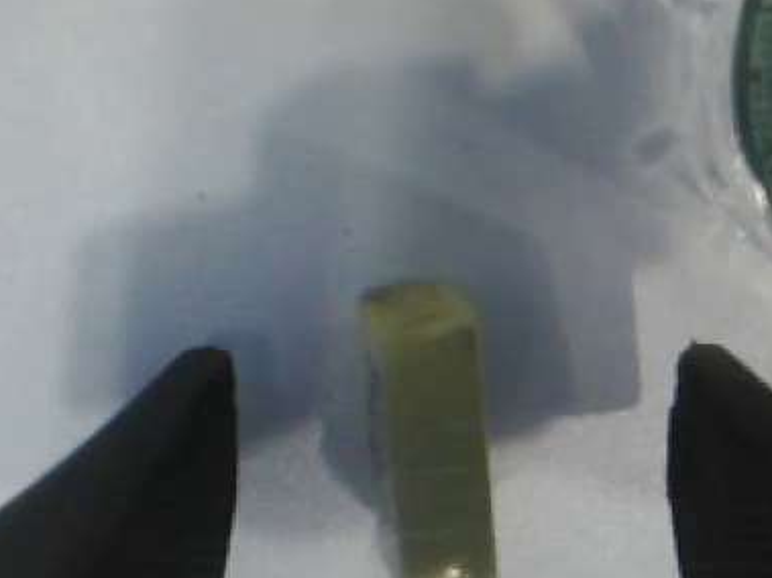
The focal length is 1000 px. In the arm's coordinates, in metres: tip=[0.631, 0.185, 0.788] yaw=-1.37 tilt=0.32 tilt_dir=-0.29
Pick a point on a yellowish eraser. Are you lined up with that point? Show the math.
Yellowish eraser: pixel (424, 328)
Spot straight below the gripper: (455, 418)
Gap right in the picture ≈ -0.004 m
Gap up in the picture ≈ 0.013 m
Picture right, in the arm's axes = (cos(yaw), sin(yaw)) = (cos(-1.37), sin(-1.37)) = (0.199, -0.980)
Picture up, in the arm's axes = (-sin(yaw), cos(yaw)) = (0.980, 0.199)
Move = gap right · picture right + gap up · picture up = -0.004 · (0.199, -0.980) + 0.013 · (0.980, 0.199) = (0.012, 0.007) m
Goal = tip + move = (0.631, 0.185) + (0.012, 0.007) = (0.643, 0.192) m
Length of the move = √(0.012² + 0.007²) = 0.014 m
Lined up (within 0.02 m)? 0.014 < 0.02, so yes
